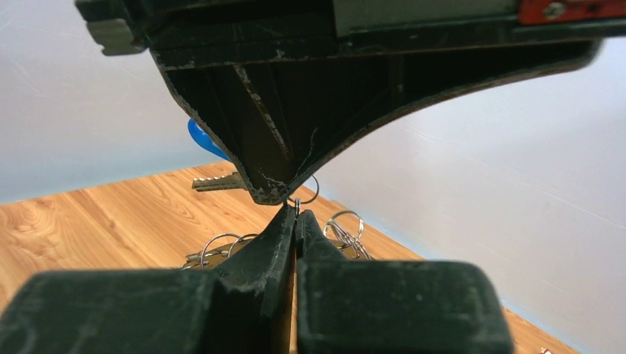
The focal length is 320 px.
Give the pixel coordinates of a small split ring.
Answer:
(305, 192)

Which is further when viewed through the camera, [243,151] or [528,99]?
[528,99]

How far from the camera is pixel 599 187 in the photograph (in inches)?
20.74

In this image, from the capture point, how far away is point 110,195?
1.772 feet

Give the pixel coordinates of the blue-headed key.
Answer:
[203,140]

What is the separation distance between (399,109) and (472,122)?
2.009ft

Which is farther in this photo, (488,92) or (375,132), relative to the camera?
(375,132)

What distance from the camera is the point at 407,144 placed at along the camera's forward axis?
68.4 cm

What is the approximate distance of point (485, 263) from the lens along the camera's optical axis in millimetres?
637

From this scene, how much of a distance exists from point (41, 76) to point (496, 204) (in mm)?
804

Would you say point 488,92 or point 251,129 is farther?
point 488,92

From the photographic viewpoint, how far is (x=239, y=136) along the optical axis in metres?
0.115

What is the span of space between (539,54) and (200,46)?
72 mm

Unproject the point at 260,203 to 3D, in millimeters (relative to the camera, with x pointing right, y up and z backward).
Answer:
(-22, -13, -143)

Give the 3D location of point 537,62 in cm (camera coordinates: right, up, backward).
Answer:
(4.5, 2.2, -6.2)

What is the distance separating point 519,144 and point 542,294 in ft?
0.943

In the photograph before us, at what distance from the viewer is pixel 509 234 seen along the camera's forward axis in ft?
1.989

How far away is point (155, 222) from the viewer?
516 mm

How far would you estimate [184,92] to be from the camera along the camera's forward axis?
90 mm
